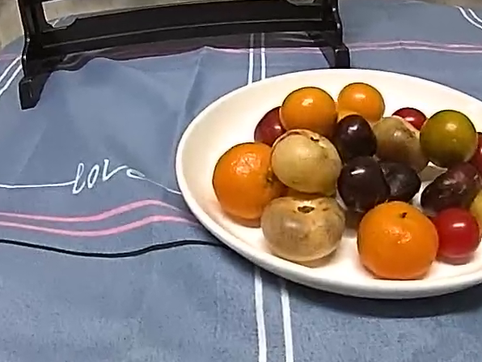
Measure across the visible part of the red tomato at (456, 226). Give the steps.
True span ≈ 2.9 cm
Endpoints: (454, 208), (461, 260)
Span in pixels = √((461 − 454)² + (260 − 208)²) = 52 px
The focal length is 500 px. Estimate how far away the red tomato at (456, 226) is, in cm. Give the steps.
Distance = focal length × true span ÷ span in pixels = 500 × 2.9 ÷ 52 = 27.9 cm
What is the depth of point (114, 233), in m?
0.301
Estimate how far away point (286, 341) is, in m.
0.243
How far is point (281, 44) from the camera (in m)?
0.563
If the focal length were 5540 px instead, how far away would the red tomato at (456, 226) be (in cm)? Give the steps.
Distance = focal length × true span ÷ span in pixels = 5540 × 2.9 ÷ 52 = 309.0 cm
